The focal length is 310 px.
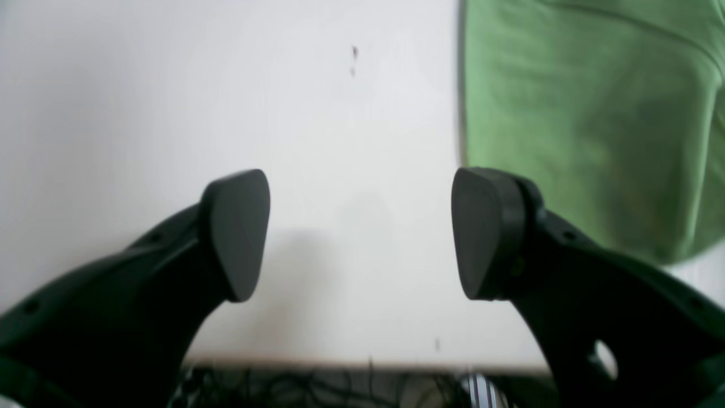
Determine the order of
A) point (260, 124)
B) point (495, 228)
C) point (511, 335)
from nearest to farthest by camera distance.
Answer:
point (495, 228) → point (511, 335) → point (260, 124)

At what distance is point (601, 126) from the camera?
192 millimetres

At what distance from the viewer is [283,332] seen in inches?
7.05

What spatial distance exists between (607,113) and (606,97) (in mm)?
11

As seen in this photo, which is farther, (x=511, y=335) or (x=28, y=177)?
(x=28, y=177)

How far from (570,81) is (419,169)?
0.383 ft

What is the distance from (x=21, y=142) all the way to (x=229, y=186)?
0.986 ft

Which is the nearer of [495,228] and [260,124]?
[495,228]

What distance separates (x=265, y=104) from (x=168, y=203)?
9.8cm

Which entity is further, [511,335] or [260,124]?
[260,124]

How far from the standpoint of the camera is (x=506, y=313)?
0.167 metres

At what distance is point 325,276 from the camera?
0.186 m

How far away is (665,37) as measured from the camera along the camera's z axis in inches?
7.90

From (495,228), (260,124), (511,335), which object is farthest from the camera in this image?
(260,124)

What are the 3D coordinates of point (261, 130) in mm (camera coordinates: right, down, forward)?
(-78, -56, 222)

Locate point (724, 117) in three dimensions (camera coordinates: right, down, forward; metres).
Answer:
(0.220, -0.055, 0.185)

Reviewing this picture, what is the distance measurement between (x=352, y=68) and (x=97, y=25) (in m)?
0.251

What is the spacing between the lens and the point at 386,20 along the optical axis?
0.777 feet

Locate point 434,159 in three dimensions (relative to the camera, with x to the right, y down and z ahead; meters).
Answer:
(0.042, -0.031, 0.198)

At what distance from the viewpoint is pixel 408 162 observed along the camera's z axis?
0.200 metres

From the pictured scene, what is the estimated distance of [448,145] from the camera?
0.654 feet

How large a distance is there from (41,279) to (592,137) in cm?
38.4

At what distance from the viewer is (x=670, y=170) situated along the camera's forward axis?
6.98 inches
